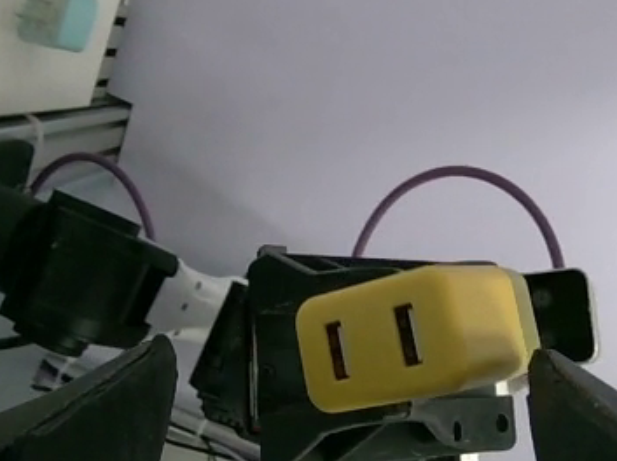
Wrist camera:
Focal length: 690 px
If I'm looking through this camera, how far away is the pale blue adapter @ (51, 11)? Looks like 47.3cm.
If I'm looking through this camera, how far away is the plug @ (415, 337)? Looks like 13.4cm.
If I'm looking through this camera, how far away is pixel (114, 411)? Looks like 11.7cm.
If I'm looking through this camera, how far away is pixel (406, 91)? Looks like 66.3cm.
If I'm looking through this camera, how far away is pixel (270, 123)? Looks like 69.4cm.
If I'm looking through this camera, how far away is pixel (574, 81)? Looks like 63.3cm.
